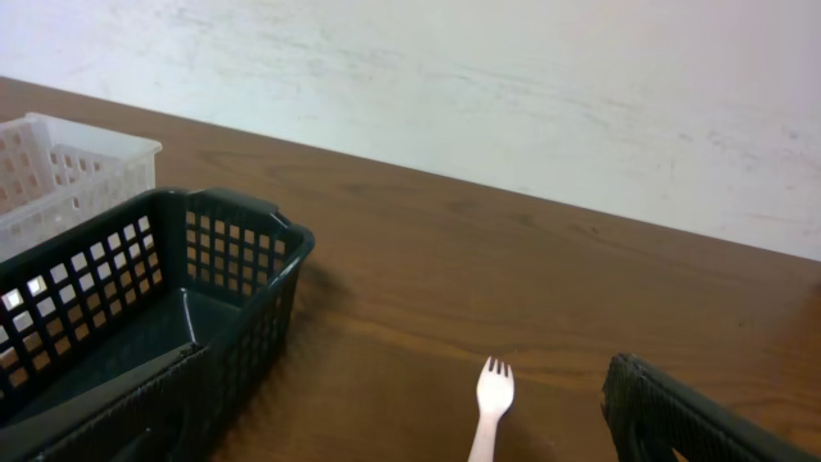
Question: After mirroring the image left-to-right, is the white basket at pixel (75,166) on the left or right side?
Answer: Right.

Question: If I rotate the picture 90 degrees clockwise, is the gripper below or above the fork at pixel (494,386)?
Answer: Above.

